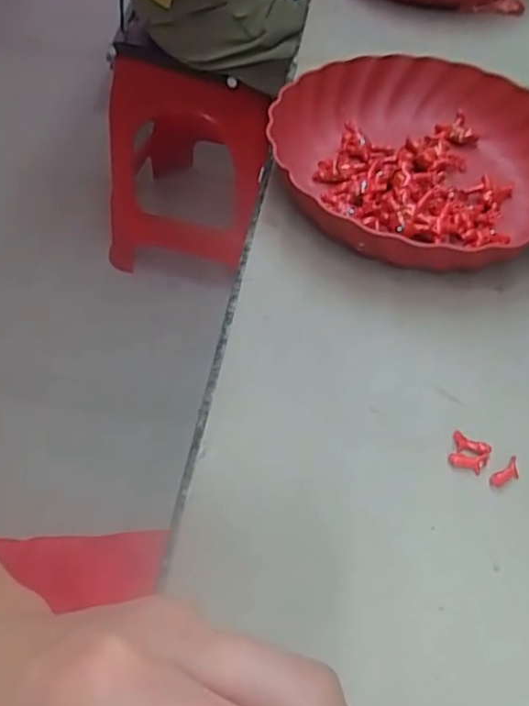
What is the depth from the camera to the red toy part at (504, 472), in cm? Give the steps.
Opposite edges: (490, 486), (516, 462)
True size across the view ≈ 2.0 cm
Size in the image = sqrt((516 - 490)^2 + (486 - 462)^2) = 35 px
Focal length ≈ 620 px
Depth = focal length * true size / size in the image = 620 * 2.0 / 35 = 35.4 cm
